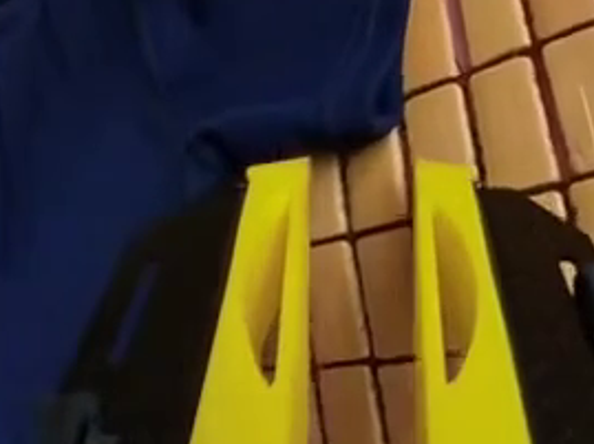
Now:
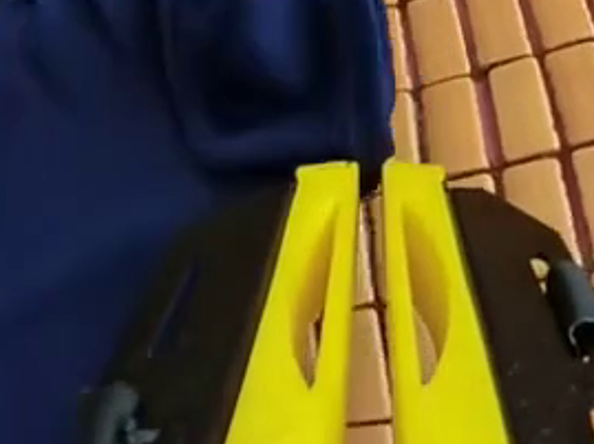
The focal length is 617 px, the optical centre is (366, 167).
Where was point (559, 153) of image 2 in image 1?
[530, 50]
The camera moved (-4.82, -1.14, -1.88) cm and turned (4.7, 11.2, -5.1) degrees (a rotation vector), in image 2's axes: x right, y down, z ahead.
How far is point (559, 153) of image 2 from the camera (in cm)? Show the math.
Match in image 1: (530, 50)
Lens distortion: small
With the camera's turn undone = (530, 50) rotated by (-4.7, -11.2, 5.1) degrees = (412, 114)
Parallax in x = 412 - 559 = -147 px
Pixels from centre = 412 - 366 = 46 px
Depth = (focal length · move right - pixels from centre · move ahead) / parallax = (617 · (-4.82) - 46 · (-1.88)) / (-147) = (-2973.94 - (-86.48)) / (-147) = -2887.46 / (-147) = 19.6 cm
